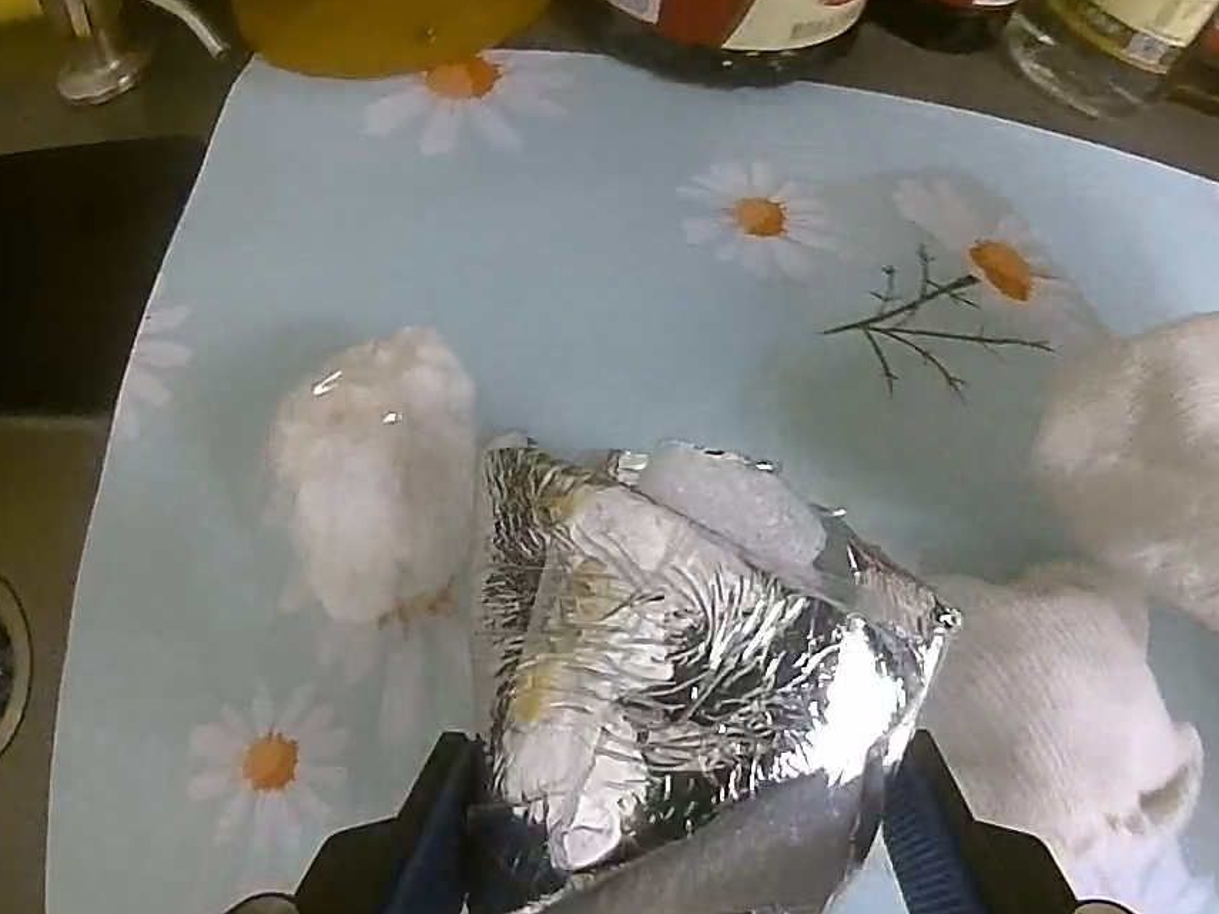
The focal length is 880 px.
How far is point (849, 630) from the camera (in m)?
0.105
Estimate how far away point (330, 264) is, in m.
0.208
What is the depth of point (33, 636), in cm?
34.2
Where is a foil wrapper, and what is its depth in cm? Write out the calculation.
Position in the image: (699, 697)
Opposite edges: (490, 762), (884, 780)
Size in the image = √((884 - 490)² + (780 - 762)²) = 394 px
Physical size ≈ 4.8 cm
Depth = focal length · physical size / size in the image = 880 · 4.8 / 394 = 10.7 cm
